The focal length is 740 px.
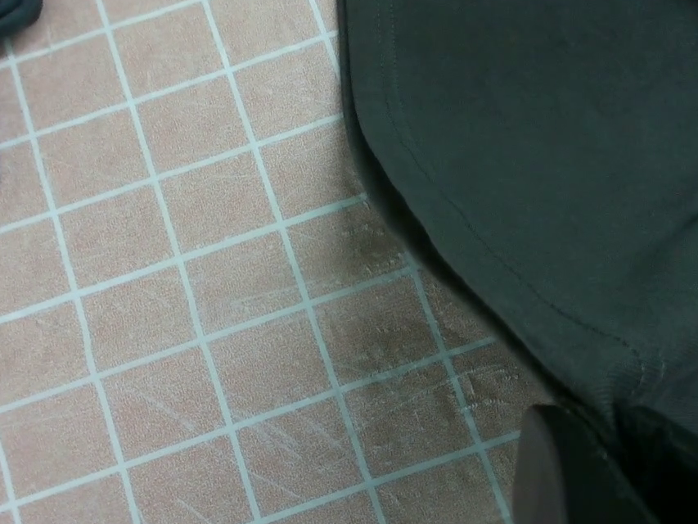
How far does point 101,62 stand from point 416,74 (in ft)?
0.479

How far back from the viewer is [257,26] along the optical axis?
34.7 cm

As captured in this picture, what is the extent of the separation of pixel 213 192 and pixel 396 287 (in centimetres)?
9.2

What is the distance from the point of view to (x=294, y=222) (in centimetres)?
32.5

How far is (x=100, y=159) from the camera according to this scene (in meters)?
0.333

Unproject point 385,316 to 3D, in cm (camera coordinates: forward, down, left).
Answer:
(31.5, 2.3, -1.5)

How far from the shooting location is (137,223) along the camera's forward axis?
326mm

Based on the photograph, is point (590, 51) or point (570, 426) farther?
point (590, 51)

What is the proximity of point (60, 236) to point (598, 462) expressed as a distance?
0.281 metres

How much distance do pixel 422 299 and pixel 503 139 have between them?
0.074 metres

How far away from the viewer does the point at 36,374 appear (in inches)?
12.26

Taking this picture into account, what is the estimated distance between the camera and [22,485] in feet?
0.988

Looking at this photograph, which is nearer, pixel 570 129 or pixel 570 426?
pixel 570 426

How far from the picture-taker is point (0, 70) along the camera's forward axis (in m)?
0.343

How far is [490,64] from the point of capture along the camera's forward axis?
317mm

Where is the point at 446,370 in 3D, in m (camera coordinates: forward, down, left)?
(0.309, 0.045, -0.040)

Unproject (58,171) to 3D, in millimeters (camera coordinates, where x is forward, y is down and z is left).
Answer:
(332, -41, 132)

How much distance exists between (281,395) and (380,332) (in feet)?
0.164

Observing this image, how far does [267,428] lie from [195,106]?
0.489ft

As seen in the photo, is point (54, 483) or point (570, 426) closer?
point (570, 426)

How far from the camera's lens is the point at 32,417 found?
12.10 inches
